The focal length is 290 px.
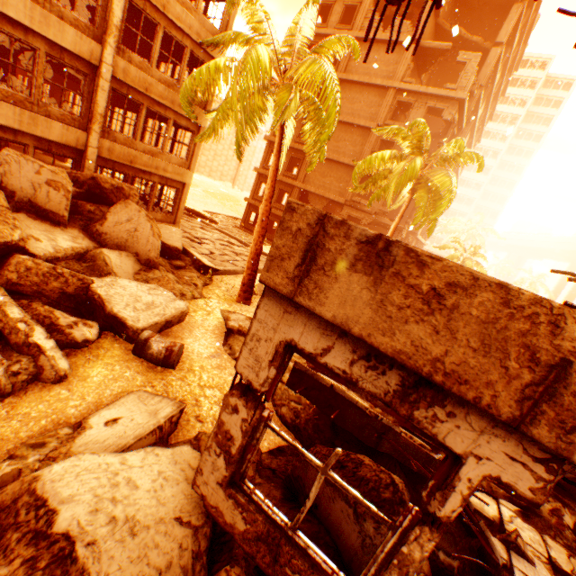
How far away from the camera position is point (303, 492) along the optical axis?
363 cm

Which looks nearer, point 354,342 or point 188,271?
point 354,342

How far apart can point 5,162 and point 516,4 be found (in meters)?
34.7

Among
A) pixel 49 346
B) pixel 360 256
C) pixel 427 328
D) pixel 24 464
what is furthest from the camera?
pixel 49 346

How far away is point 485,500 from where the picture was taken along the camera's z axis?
444 cm

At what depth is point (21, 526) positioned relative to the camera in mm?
2391

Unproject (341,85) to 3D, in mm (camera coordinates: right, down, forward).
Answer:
(4590, -17397, 24688)

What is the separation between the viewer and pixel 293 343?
2.28m

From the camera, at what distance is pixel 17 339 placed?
4703mm

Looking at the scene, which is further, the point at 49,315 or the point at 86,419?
the point at 49,315

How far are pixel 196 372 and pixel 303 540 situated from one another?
4.12 metres

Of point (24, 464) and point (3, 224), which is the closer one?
point (24, 464)

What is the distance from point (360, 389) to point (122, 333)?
18.4ft

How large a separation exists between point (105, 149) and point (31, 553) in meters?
13.5

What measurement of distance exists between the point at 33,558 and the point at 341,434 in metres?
4.48

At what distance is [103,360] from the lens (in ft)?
17.8

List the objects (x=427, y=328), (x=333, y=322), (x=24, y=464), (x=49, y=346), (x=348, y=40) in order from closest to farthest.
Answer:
(x=427, y=328)
(x=333, y=322)
(x=24, y=464)
(x=49, y=346)
(x=348, y=40)

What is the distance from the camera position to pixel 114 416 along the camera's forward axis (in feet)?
14.1

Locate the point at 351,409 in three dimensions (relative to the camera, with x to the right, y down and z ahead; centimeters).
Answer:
(88, 168, 398)

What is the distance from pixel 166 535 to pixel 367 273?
302 cm

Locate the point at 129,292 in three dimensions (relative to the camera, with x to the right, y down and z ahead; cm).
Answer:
(-364, 11, 661)

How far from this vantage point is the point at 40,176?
691 cm

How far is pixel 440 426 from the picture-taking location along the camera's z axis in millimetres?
1813
